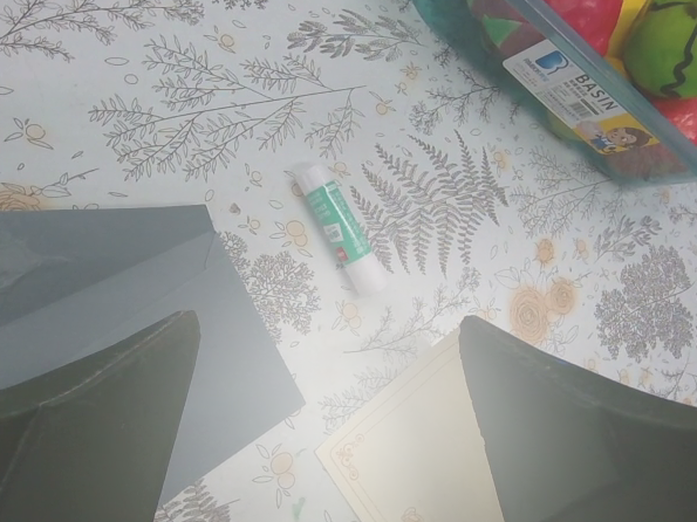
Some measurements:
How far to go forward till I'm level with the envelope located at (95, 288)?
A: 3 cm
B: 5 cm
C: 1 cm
B
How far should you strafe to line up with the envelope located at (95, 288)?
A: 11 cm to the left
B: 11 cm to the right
A
